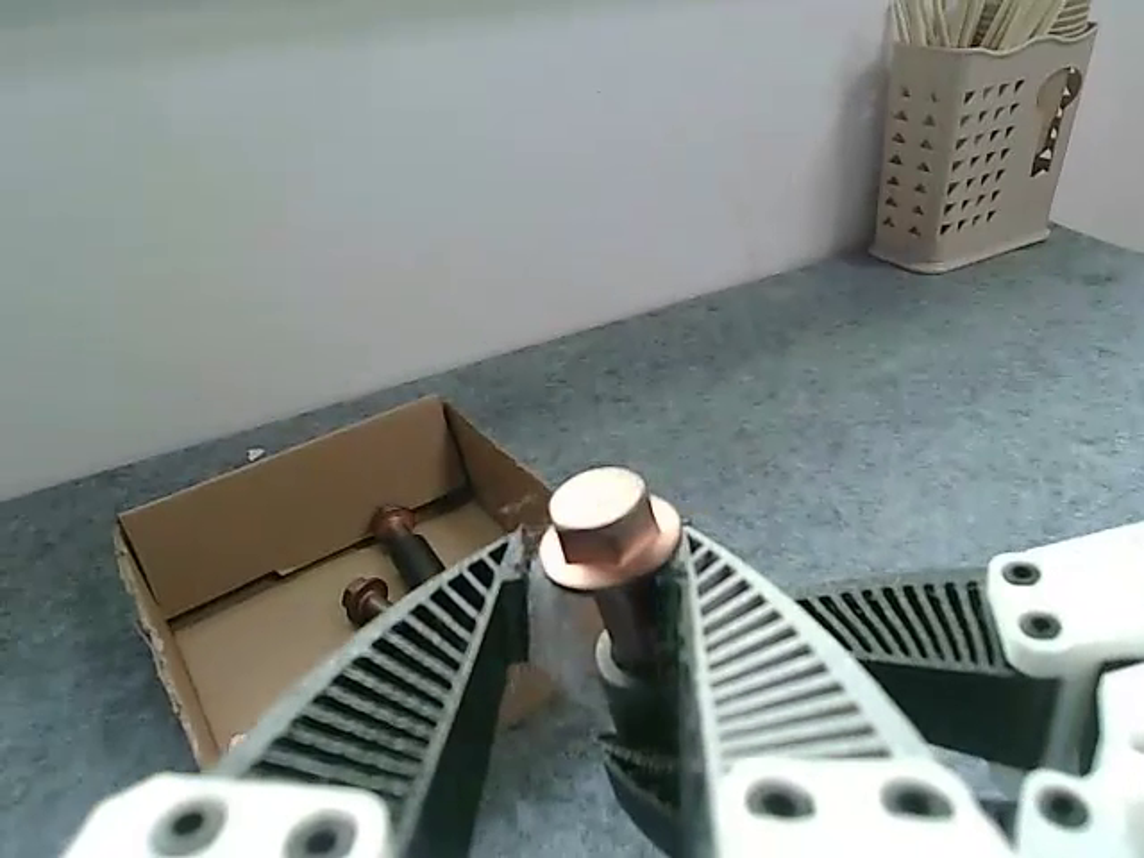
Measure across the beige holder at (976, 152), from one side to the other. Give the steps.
Actual size ≈ 15.3 cm
Edges: (970, 261), (993, 51)
Apparent size = √((993 − 970)² + (261 − 51)²) = 211 px
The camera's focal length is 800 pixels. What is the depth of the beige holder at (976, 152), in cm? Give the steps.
Depth = focal length × actual size / apparent size = 800 × 15.3 / 211 = 58.0 cm
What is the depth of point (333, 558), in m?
0.378
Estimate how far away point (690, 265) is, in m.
0.599
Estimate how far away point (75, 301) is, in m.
0.420
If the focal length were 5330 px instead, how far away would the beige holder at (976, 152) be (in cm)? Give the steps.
Depth = focal length × actual size / apparent size = 5330 × 15.3 / 211 = 386.5 cm
